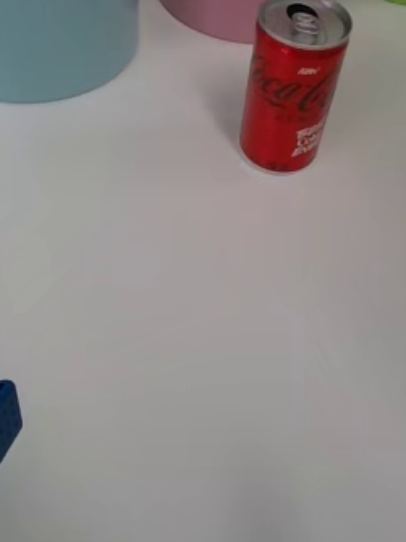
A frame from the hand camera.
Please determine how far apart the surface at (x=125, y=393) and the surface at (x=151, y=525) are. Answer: ~6.0 centimetres.
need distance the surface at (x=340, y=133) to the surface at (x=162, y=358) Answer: ~20.4 centimetres.
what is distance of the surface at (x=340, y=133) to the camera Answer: ~42.3 centimetres.
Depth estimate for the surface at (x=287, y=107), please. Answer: ~35.2 centimetres.
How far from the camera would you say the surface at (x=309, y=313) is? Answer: ~33.9 centimetres.
